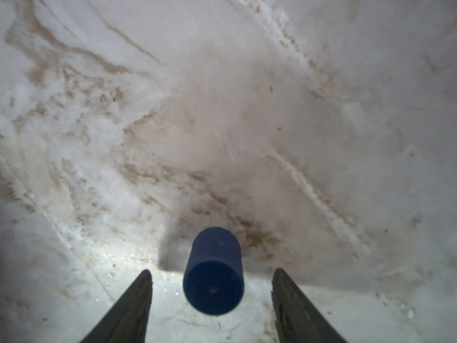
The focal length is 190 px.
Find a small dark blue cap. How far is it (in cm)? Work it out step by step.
Pixel: (214, 274)
Opposite edges: (185, 271), (242, 271)
Size in the image = 242 - 185 = 57 px
Actual size ~ 2.3 cm
Distance = focal length * actual size / size in the image = 190 * 2.3 / 57 = 7.7 cm
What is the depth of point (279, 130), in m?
0.09
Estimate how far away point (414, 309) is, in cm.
9.7
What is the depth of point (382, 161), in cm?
8.6
